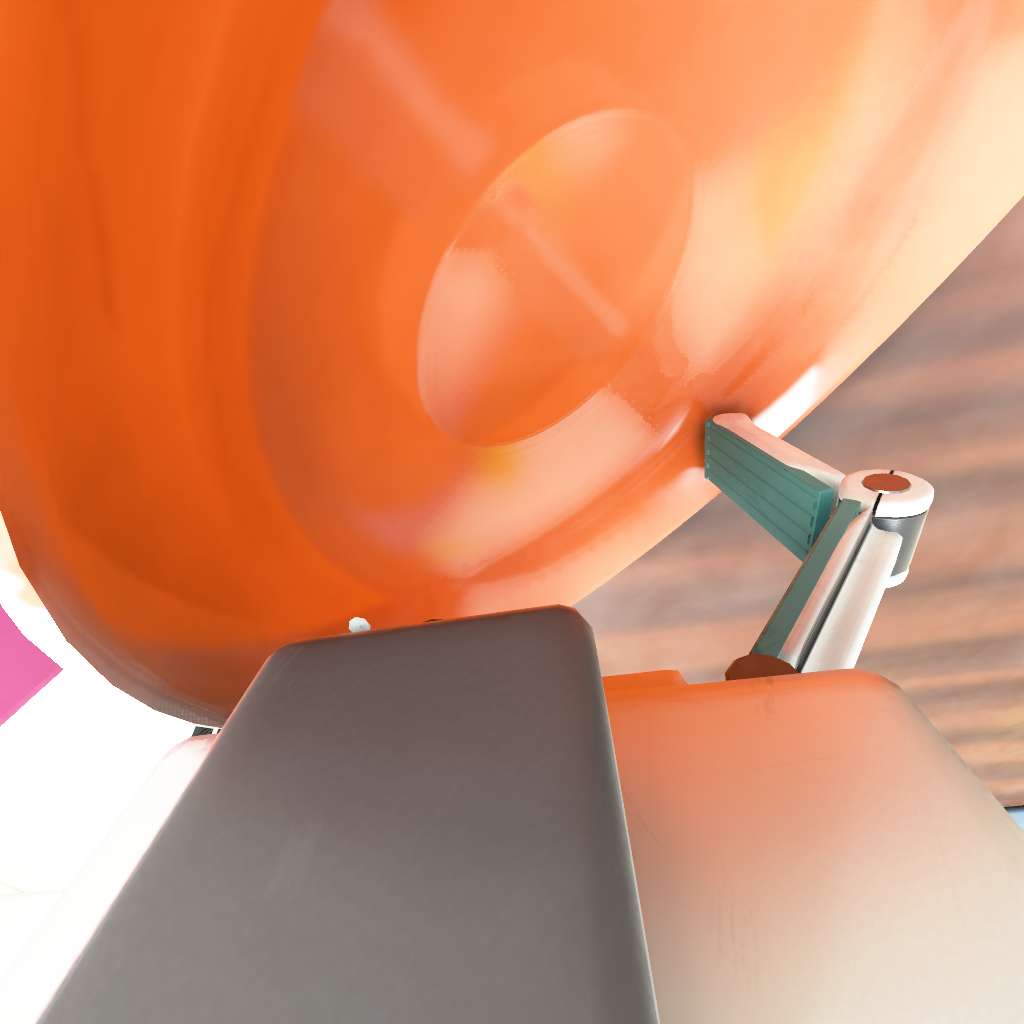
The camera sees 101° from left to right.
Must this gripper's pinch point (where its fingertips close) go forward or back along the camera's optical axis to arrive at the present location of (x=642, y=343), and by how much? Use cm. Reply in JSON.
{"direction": "back", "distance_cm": 3.9}

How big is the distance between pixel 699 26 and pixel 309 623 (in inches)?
4.73

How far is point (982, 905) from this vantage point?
0.101ft

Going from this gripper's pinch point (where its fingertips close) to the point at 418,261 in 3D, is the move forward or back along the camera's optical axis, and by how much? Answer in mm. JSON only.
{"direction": "back", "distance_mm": 104}

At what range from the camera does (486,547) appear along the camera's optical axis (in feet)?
0.491

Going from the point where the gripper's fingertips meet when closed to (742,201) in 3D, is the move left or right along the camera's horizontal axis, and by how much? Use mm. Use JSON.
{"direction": "right", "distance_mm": 49}

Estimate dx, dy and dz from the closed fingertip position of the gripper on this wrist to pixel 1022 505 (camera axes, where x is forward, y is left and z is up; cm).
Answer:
(1.2, -21.6, -1.2)

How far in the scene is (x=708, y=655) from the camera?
0.236 m

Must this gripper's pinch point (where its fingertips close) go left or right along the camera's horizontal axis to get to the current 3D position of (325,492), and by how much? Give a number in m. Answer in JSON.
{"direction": "left", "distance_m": 0.045}

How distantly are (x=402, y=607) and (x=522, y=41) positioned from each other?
112 mm

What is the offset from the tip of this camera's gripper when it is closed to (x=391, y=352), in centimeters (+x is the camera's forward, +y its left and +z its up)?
(-9.4, 3.0, 1.5)

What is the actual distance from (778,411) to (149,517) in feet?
0.575

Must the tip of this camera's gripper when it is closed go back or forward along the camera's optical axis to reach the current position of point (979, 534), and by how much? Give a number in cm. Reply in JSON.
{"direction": "forward", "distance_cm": 2.0}

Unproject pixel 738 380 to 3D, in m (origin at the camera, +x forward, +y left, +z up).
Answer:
(0.152, -0.082, 0.047)

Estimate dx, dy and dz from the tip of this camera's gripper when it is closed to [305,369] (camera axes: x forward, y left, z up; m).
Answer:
(-0.108, 0.039, 0.007)

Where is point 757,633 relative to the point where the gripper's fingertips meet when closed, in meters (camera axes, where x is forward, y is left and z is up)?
(0.054, -0.125, -0.080)

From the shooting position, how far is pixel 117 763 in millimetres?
1737

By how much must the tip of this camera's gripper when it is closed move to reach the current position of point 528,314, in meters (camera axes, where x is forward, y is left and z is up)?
(-0.077, 0.003, 0.030)

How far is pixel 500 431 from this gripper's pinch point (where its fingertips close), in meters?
0.050

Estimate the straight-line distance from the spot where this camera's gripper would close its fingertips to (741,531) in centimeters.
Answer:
10.3
